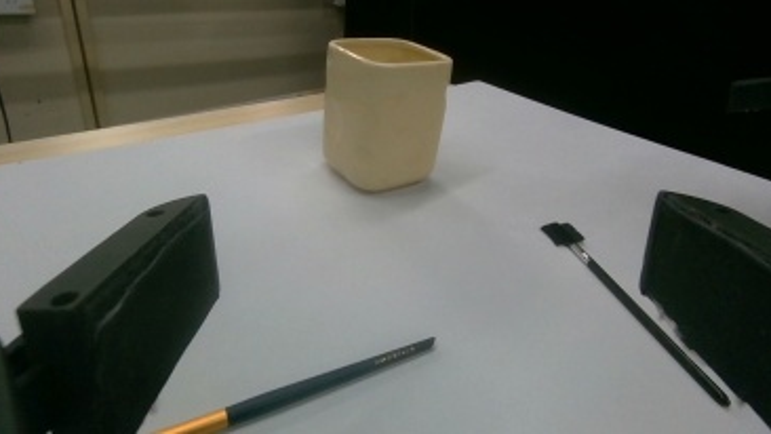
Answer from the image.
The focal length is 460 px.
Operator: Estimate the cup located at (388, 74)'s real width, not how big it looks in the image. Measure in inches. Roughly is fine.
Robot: 4
